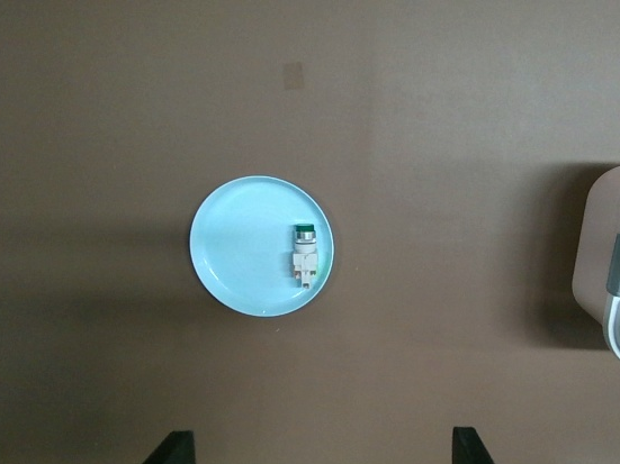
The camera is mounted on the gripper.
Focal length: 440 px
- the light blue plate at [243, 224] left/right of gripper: Left
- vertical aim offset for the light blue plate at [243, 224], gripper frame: Up: 3.6 inches
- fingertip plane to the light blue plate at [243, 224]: 16.3 inches
